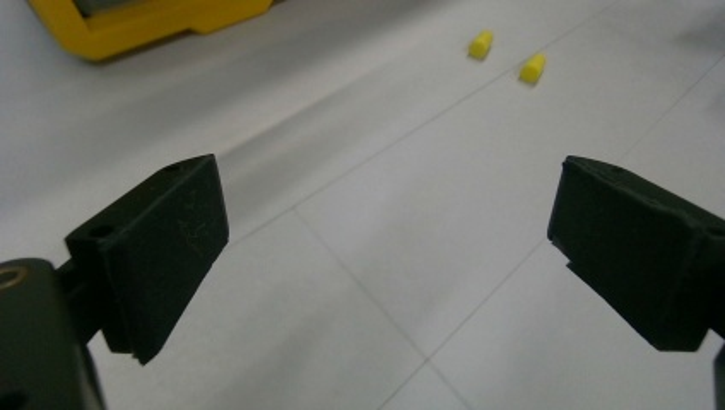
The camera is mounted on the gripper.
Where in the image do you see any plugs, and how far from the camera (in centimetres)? (483, 45), 25.5cm
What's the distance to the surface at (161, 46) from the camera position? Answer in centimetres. 23.8cm
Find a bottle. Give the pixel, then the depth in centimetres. No bottle in view, so I can't say.
